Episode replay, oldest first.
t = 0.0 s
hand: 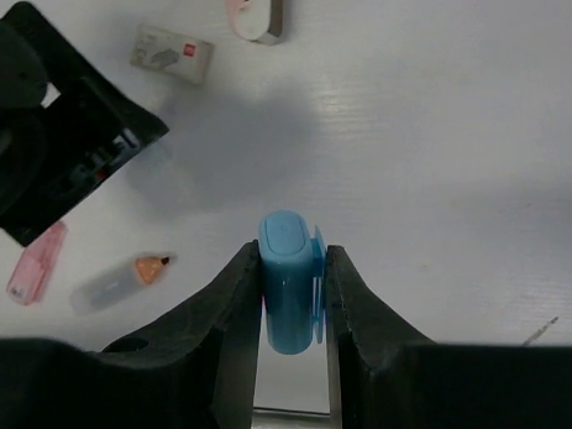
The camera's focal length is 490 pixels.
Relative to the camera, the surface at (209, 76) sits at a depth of 14 inches.
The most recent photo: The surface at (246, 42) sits 14 inches from the camera.
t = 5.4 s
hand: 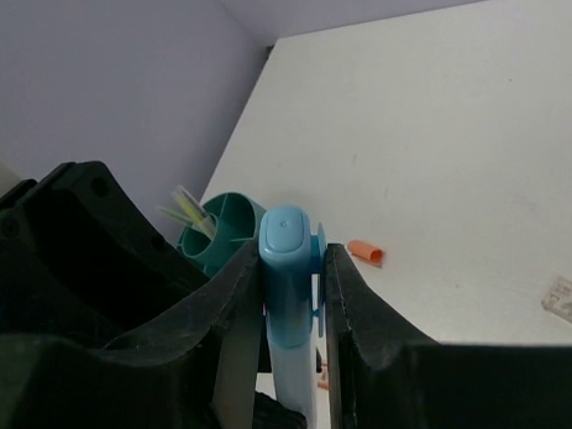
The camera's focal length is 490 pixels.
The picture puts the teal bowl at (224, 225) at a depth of 25 inches.
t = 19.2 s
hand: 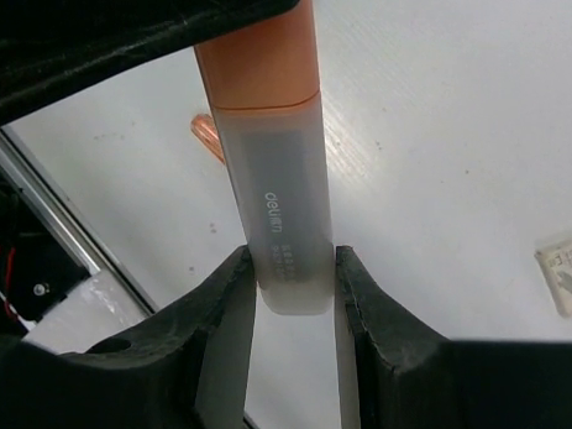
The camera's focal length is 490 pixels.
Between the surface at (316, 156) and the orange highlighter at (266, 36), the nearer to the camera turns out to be the orange highlighter at (266, 36).
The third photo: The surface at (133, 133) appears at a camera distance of 17 inches.
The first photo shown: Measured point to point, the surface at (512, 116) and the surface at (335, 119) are 5 inches apart.
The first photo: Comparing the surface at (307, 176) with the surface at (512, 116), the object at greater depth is the surface at (307, 176).
